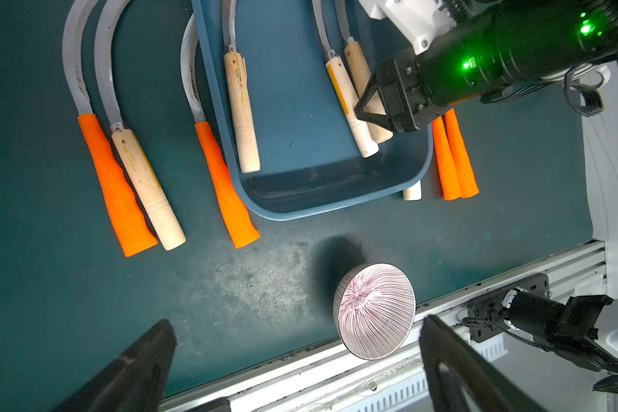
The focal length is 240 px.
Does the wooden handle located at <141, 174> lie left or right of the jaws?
left

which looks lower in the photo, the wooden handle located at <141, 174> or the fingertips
the fingertips

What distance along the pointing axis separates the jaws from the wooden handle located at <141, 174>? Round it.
approx. 0.17 m

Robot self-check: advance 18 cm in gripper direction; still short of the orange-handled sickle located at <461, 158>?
yes

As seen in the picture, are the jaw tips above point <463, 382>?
yes

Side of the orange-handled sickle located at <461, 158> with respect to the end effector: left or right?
right

